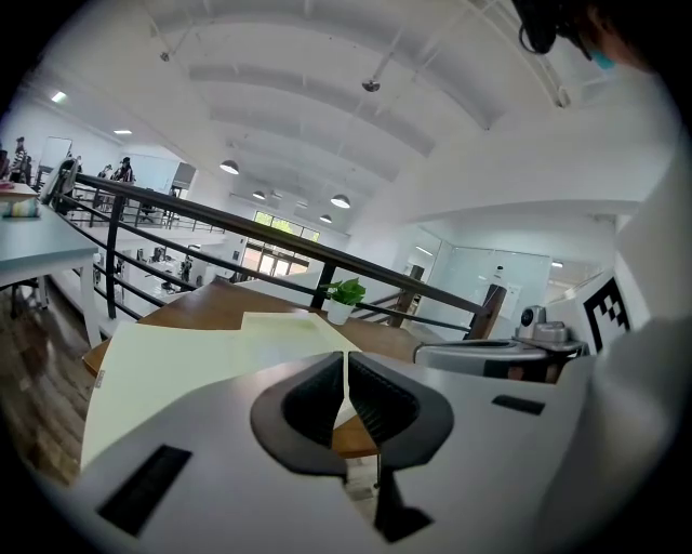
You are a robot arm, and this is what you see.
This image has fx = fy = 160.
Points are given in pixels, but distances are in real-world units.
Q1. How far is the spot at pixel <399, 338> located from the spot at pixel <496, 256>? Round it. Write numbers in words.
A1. Three hundred ninety-four centimetres.

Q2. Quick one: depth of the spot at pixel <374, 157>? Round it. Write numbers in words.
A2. Three hundred twenty-five centimetres.

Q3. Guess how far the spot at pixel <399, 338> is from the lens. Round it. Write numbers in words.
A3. Seventy-four centimetres.

